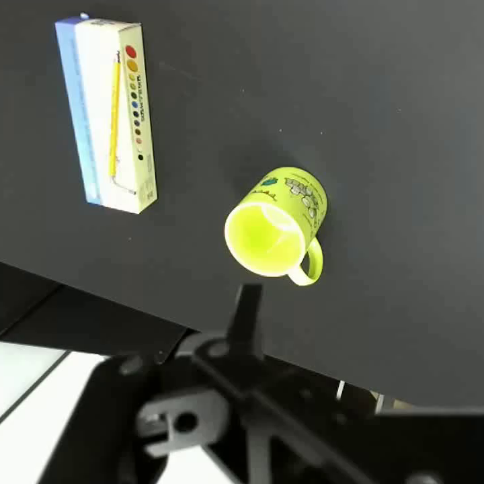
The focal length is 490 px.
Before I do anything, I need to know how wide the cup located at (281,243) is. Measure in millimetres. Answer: 96
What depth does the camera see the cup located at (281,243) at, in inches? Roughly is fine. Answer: 21
